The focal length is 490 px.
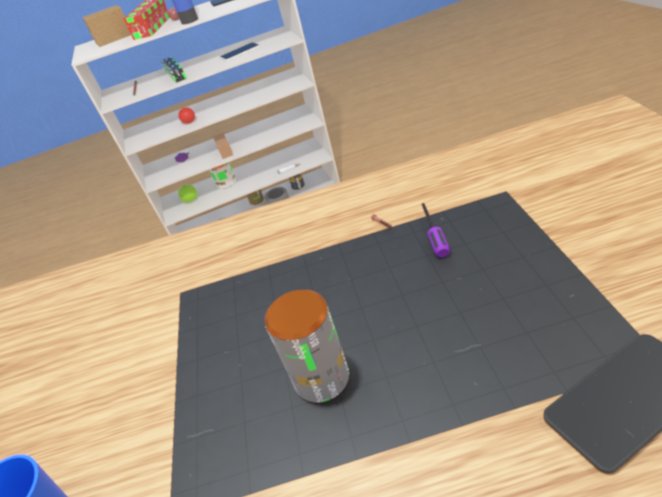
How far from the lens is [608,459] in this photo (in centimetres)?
43.2

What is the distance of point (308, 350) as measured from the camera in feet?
1.585

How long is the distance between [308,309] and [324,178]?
1.817 metres

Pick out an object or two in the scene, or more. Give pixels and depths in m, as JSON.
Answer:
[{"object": "screwdriver", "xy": [436, 237], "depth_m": 0.677}, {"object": "can", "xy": [308, 344], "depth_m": 0.478}, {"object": "phone", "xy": [615, 405], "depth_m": 0.466}]

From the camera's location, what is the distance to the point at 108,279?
2.646 ft

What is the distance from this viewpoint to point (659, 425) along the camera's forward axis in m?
0.444

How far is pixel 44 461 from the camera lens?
0.570 meters

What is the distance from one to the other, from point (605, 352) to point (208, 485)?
0.441 metres

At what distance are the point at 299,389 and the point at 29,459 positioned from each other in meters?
0.267

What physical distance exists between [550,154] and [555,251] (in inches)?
9.27

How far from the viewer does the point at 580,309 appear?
1.851 feet

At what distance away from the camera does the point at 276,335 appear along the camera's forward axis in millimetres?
477

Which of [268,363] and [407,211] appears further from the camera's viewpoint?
[407,211]

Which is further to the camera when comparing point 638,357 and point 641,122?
point 641,122

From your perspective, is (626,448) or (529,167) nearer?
(626,448)

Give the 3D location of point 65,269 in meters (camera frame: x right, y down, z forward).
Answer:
(-0.469, 0.038, 0.856)

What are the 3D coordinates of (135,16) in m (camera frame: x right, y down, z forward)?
(-0.619, -0.734, 1.537)

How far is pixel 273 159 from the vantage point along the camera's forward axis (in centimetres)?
216.6
